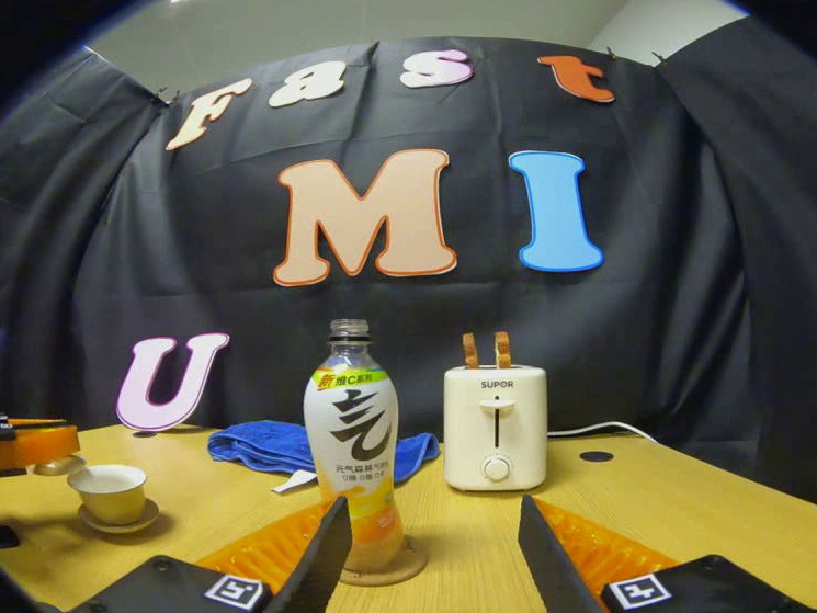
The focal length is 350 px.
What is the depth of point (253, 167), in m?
0.699
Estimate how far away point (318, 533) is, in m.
0.106
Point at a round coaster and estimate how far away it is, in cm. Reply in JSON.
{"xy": [409, 562], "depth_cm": 25.5}
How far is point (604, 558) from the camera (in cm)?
9.0
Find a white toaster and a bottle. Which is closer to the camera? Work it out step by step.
White toaster: pixel (497, 397), depth ≈ 42.2 cm
Bottle: pixel (350, 395), depth ≈ 22.0 cm
Comparison: 22.0 < 42.2
Closer: bottle
